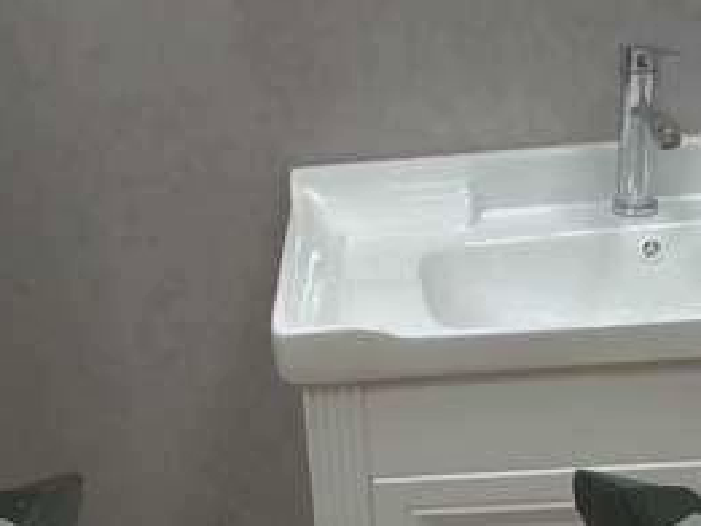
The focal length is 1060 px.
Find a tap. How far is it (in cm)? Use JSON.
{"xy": [643, 127], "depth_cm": 117.6}
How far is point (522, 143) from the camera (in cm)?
127.7
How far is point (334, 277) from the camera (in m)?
1.133
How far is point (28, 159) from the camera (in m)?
1.320
